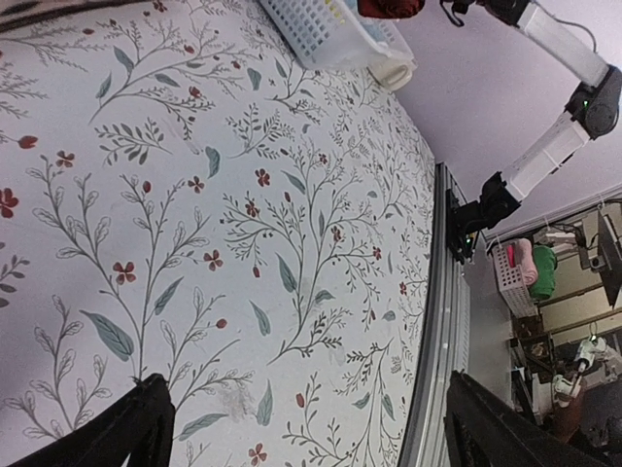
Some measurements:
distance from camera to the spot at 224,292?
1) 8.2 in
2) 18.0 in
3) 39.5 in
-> 1) 8.2 in
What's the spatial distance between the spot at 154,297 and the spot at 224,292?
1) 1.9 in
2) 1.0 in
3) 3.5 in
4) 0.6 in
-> 1) 1.9 in
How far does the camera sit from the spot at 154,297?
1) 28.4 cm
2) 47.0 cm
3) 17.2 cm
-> 3) 17.2 cm
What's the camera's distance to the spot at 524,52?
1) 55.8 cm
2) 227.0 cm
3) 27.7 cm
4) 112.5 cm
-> 1) 55.8 cm
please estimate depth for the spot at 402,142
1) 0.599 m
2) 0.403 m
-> 1) 0.599 m
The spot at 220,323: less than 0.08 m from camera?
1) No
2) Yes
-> 1) No
